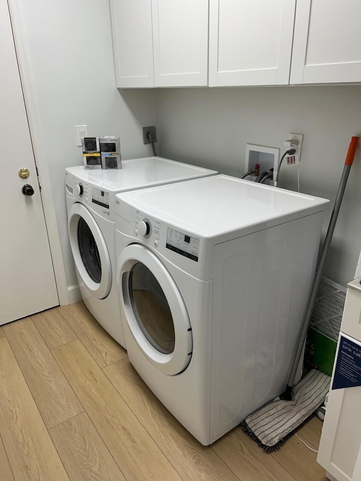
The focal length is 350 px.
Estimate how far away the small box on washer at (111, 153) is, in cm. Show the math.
Opposite edges: (109, 136), (111, 169)
Physical size ≈ 18.5 cm
Apparent size = √((111 - 109)² + (169 - 136)²) = 33 px
Distance = focal length · physical size / apparent size = 350 · 18.5 / 33 = 196.2 cm
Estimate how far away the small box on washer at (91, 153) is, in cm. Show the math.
Opposite edges: (89, 137), (92, 169)
Physical size ≈ 17.9 cm
Apparent size = √((92 - 89)² + (169 - 137)²) = 32 px
Distance = focal length · physical size / apparent size = 350 · 17.9 / 32 = 195.8 cm
